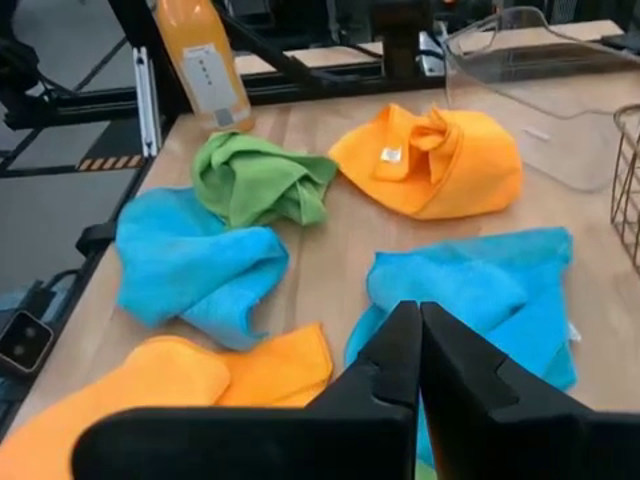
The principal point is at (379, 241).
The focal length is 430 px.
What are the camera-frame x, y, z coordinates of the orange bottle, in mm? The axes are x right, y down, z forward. (-230, -258, 512)
